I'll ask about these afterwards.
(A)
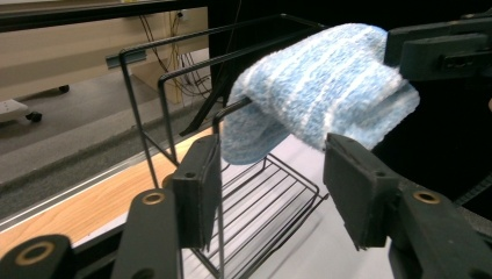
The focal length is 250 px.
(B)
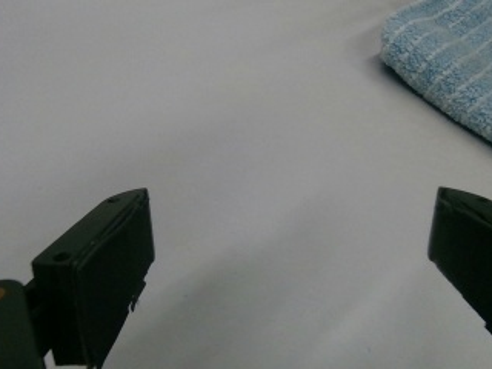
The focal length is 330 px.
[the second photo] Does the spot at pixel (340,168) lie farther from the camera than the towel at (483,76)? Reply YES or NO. NO
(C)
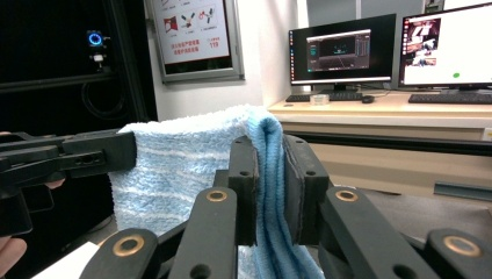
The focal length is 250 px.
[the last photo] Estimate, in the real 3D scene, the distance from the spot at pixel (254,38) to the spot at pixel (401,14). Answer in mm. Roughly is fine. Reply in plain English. ~904 mm
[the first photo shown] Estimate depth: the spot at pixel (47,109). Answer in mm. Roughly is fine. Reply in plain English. Roughly 1540 mm from the viewpoint.
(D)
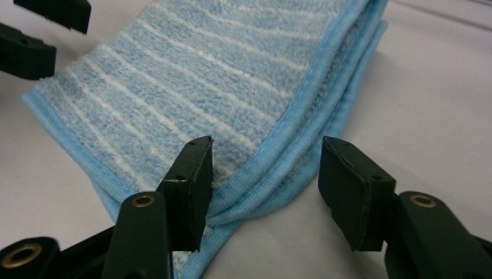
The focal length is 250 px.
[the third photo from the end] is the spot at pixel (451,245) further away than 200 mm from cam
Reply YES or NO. NO
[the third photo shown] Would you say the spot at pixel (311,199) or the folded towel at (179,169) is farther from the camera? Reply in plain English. Probably the folded towel at (179,169).
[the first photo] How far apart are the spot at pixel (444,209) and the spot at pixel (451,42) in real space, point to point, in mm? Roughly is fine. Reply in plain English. Looks like 129 mm.
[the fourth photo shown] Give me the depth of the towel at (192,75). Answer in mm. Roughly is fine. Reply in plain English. That's 153 mm.
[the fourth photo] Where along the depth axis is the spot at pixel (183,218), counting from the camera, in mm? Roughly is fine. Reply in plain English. About 70 mm from the camera.
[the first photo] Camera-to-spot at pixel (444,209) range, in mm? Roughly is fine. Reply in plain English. Looks like 61 mm.
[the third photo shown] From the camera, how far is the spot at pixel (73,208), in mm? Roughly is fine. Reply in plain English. 1452 mm, roughly.
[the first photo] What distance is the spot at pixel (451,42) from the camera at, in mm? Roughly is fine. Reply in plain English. Roughly 143 mm.
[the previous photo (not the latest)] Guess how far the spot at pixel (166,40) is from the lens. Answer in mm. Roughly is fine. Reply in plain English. It's 1582 mm away.
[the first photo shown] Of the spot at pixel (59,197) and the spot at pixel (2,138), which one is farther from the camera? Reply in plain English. The spot at pixel (2,138) sits farther back.
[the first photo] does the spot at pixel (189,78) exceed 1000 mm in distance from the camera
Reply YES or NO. YES
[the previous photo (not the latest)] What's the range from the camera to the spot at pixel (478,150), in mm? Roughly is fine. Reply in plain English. Around 756 mm.
